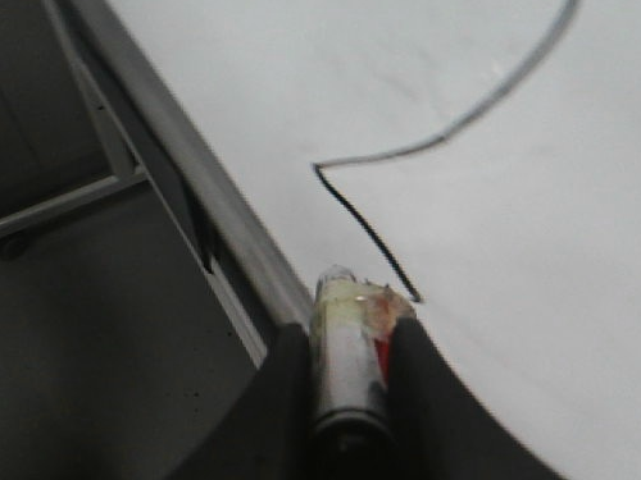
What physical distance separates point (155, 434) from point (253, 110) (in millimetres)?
914

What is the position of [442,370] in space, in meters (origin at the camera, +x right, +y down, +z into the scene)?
(0.018, 0.019, 0.094)

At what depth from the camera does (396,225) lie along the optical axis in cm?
24.4

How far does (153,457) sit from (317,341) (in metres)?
1.041

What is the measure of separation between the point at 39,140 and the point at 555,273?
1072mm

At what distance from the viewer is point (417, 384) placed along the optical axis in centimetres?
8.9

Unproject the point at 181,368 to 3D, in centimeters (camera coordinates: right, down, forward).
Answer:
(-24.3, 22.4, 113.9)

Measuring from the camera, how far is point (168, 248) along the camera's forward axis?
1.253 m

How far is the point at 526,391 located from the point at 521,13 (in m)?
0.130

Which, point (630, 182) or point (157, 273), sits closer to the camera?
point (630, 182)

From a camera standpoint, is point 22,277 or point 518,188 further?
point 22,277

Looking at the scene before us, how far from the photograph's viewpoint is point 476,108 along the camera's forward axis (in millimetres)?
223

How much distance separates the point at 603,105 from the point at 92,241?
1.189 meters

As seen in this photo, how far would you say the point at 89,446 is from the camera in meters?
1.073

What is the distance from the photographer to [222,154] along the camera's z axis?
29.6 centimetres

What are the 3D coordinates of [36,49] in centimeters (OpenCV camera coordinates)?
(-41.2, -27.9, 92.7)

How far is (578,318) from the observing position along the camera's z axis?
0.201 metres

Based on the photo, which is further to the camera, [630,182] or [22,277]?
[22,277]

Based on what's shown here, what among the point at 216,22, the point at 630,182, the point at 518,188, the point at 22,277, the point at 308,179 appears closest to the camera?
the point at 630,182

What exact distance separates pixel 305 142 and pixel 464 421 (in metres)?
0.202

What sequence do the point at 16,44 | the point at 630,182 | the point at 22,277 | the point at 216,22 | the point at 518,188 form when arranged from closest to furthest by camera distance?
the point at 630,182, the point at 518,188, the point at 216,22, the point at 16,44, the point at 22,277

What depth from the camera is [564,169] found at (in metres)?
0.203

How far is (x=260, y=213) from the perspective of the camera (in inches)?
11.11
